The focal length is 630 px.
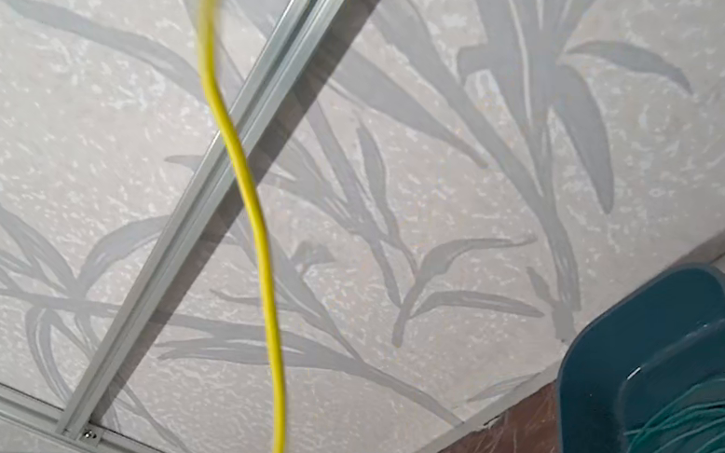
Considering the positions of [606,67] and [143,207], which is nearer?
[606,67]

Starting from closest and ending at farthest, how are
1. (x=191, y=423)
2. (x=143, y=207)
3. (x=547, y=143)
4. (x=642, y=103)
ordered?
(x=642, y=103), (x=547, y=143), (x=143, y=207), (x=191, y=423)

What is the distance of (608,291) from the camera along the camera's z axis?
598mm

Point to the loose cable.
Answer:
(262,246)

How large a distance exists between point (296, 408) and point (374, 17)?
513mm

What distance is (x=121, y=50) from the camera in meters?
0.542

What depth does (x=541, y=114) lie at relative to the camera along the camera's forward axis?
50.3cm

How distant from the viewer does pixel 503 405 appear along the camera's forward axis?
2.295 ft

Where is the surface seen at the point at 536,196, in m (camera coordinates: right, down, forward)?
(0.154, -0.022, 0.549)

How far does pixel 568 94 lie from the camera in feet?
1.603

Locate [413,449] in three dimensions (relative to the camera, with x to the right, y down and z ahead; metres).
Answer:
(0.071, 0.291, 0.837)

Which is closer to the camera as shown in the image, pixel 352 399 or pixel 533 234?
pixel 533 234

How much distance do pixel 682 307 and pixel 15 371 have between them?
822mm

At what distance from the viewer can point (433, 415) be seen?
77.8 centimetres

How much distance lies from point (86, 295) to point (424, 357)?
1.287 feet

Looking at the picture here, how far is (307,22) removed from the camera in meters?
0.455

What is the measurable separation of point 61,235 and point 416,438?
0.478 m

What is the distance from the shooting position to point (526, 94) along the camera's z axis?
49.6cm
